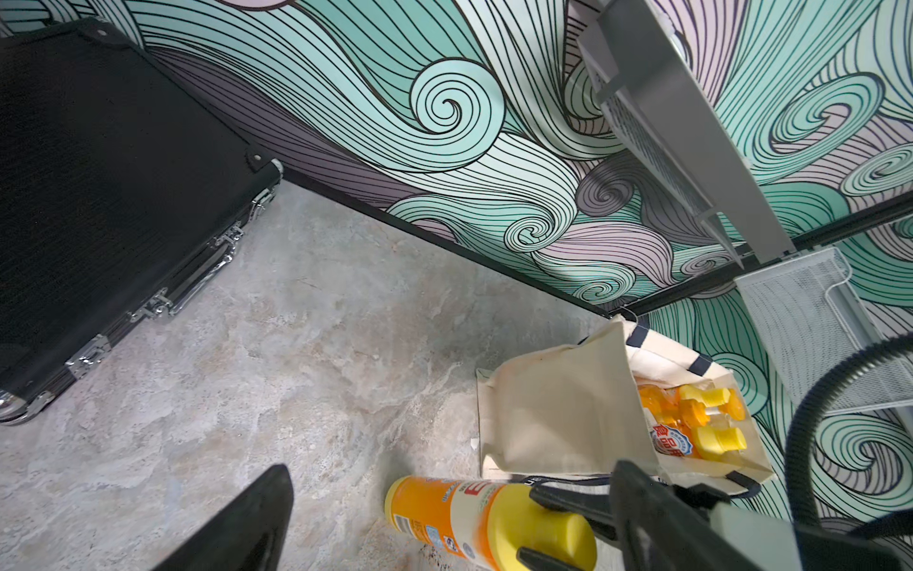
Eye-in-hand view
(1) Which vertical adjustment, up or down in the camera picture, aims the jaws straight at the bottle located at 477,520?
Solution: down
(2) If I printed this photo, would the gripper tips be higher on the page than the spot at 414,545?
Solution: yes
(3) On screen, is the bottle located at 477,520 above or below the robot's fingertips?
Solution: below
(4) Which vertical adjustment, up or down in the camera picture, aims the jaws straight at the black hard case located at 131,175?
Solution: up
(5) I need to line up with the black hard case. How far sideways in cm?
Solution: left by 28.2 cm
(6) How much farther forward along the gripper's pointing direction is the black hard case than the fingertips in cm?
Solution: about 23.3 cm
